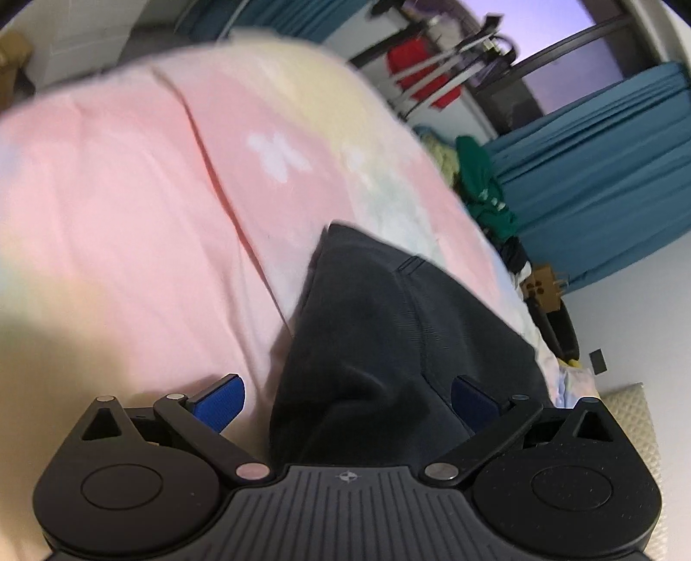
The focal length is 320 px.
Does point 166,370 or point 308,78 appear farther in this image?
point 308,78

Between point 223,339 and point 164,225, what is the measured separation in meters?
0.08

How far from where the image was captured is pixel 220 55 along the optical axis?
0.981 ft

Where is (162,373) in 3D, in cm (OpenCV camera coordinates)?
(-9.5, 3.7, 14.2)

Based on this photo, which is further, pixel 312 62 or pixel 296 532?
pixel 312 62

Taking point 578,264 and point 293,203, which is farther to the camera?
point 578,264

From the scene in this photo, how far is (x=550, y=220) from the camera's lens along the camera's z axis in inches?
71.87

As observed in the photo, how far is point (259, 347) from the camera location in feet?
0.65

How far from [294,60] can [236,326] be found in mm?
486

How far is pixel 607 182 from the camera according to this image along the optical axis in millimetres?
1511

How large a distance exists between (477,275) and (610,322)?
1.89 m

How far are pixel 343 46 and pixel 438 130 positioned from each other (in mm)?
781

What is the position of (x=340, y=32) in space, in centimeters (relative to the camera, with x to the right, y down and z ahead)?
(-4.7, -158.6, 140.7)

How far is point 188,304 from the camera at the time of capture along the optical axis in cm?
16.8

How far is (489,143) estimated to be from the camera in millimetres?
1651

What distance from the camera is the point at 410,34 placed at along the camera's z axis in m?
0.79

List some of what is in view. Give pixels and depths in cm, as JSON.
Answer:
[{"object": "pastel bedsheet", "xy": [130, 216], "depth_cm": 15.1}]

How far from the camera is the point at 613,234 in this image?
1.73 m
